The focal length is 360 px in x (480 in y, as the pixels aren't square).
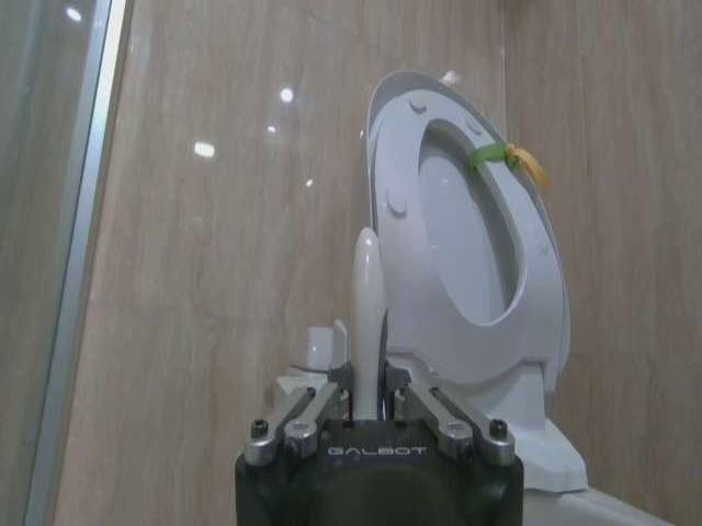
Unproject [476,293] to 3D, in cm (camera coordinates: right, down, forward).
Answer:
(22.9, 4.1, 65.5)

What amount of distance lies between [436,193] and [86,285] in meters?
0.633

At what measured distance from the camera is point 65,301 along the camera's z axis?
0.584 m

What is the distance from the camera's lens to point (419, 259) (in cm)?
52.1

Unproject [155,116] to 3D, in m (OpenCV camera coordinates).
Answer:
(-0.388, -0.216, 0.690)

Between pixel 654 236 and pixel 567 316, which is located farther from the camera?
pixel 654 236

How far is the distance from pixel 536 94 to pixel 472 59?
222mm

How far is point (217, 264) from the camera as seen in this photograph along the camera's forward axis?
2.312ft

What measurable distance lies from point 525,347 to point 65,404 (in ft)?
2.493

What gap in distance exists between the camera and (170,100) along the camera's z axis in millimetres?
708

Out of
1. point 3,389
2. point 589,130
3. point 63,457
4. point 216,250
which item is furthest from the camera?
point 589,130

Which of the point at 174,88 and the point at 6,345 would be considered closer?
the point at 6,345

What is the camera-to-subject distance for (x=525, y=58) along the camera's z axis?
3.778ft

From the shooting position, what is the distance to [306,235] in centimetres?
81.7

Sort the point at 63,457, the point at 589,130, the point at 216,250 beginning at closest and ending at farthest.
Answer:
the point at 63,457 → the point at 216,250 → the point at 589,130

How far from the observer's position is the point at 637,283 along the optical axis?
78.2 cm

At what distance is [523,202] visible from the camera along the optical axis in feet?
2.207

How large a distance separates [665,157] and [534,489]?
25.02 inches

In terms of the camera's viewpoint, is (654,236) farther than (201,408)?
Yes

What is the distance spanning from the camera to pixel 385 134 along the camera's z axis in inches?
23.24

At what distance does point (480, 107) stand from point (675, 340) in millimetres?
705

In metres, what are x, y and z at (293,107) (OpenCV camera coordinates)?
(-0.142, -0.276, 0.833)

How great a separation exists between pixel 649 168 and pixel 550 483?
0.618 metres
